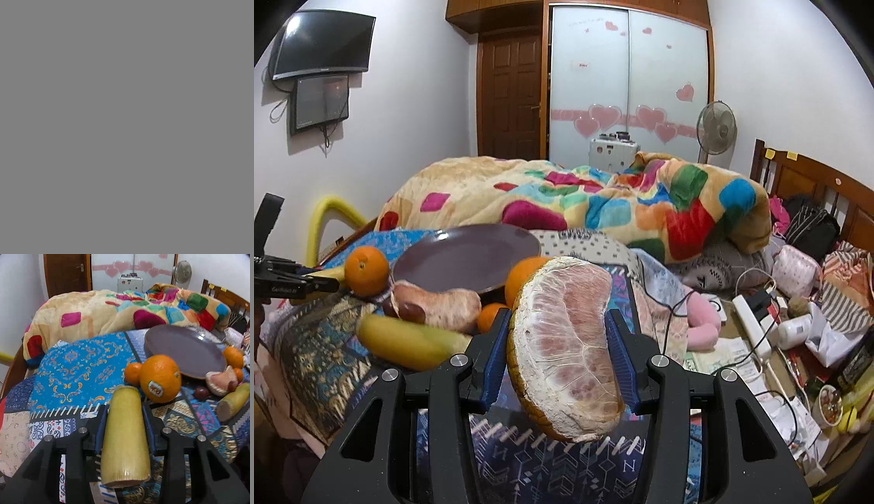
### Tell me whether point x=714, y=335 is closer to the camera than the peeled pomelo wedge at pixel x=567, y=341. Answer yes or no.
no

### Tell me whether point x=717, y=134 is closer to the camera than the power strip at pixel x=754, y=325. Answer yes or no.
no

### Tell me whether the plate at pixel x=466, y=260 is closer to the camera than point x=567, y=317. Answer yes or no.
no

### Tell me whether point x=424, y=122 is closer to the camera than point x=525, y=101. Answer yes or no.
yes

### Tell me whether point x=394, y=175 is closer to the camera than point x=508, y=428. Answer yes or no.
no

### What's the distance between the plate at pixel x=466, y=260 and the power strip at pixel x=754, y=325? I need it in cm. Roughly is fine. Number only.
57

